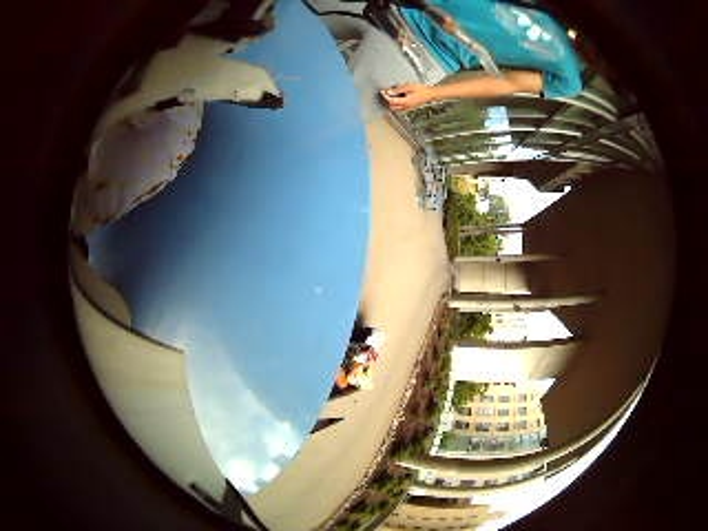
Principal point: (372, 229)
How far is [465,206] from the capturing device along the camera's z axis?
565.5cm

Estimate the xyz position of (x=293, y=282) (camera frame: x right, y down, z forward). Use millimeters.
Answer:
(-89, 45, 182)

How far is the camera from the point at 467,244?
19.079 ft

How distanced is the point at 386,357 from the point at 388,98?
2.572 metres

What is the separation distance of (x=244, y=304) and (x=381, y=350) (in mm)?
2224

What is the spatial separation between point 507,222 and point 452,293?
134.61 inches

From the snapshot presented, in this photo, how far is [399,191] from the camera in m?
2.501

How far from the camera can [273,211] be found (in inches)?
6.33

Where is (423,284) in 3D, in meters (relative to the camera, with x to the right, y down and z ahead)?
(1.154, 0.860, 3.334)

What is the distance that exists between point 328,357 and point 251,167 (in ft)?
0.904

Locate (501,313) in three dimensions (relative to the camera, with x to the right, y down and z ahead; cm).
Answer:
(448.9, 235.6, 438.1)

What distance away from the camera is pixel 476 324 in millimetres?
4790

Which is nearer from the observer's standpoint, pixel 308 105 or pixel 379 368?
pixel 308 105

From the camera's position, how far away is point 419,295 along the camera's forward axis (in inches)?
121.92

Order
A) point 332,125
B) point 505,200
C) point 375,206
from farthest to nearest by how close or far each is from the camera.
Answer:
point 505,200, point 375,206, point 332,125

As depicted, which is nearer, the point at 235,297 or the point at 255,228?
the point at 235,297

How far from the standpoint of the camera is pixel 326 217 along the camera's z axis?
0.763 feet

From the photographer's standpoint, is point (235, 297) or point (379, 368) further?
point (379, 368)

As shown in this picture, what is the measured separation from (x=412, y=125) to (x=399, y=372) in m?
4.845

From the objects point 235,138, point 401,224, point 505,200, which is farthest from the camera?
point 505,200

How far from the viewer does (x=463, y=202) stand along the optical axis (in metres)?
5.658

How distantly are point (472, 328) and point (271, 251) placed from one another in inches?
262.78

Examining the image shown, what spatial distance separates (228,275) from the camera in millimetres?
119
